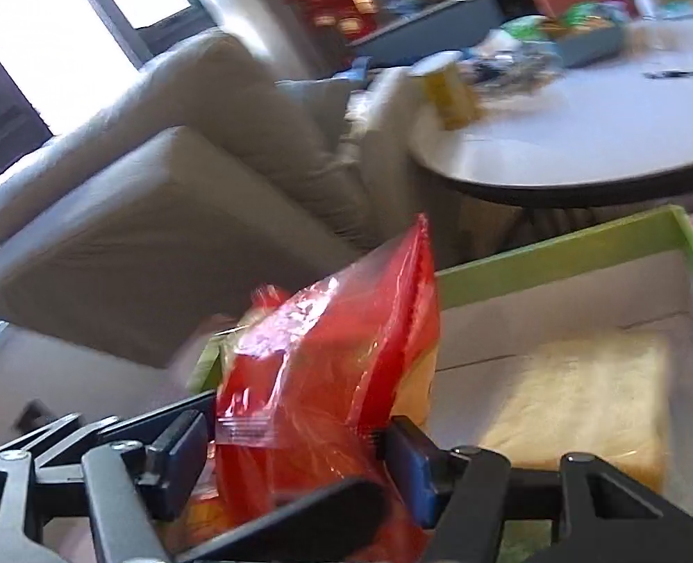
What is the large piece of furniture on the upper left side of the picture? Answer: It is a grey sofa with cushions.
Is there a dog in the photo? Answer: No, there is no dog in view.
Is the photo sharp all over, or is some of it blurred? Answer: Some of it is blurred, including the far table and the things on it.
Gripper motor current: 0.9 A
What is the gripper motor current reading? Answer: The gripper motor current is 0.9 A.
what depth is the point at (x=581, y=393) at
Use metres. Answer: It's 0.181 meters away.
